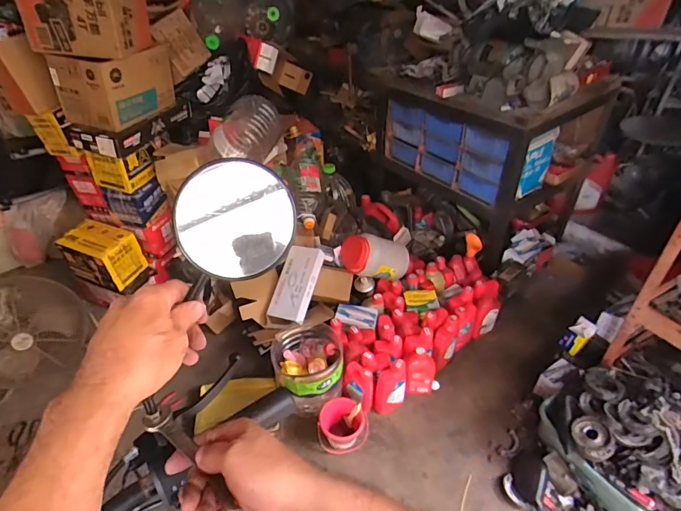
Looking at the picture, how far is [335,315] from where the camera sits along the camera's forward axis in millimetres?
1766

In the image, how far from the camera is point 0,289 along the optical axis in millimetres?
1550

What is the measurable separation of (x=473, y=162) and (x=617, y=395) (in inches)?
40.53

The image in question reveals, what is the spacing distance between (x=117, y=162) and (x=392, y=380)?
1430 mm

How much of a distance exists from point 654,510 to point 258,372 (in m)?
1.37

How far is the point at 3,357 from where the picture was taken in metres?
1.58

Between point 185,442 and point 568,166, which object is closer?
point 185,442

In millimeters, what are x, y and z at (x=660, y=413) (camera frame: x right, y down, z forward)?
(933, 465, 1315)

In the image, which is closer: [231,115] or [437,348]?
[437,348]

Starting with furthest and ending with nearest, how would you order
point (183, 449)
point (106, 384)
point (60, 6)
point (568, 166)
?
point (568, 166) > point (60, 6) > point (183, 449) > point (106, 384)

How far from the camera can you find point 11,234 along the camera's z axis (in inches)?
87.49

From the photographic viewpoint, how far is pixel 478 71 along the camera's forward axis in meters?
1.65

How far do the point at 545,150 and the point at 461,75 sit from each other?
0.53 m

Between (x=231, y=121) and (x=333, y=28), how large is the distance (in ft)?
2.63

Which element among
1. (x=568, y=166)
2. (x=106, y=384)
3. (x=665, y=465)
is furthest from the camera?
(x=568, y=166)

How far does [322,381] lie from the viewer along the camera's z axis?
1.46 m

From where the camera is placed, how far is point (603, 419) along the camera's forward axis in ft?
4.49

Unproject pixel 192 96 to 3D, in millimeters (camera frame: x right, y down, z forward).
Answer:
(-732, -783, 2006)

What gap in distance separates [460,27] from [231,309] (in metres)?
1.53

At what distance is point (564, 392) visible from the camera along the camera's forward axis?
1.50 meters

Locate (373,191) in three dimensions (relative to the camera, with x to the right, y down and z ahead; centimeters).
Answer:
(18.4, -37.6, 248.8)

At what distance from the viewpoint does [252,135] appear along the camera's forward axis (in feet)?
6.44

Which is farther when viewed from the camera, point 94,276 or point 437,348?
point 94,276
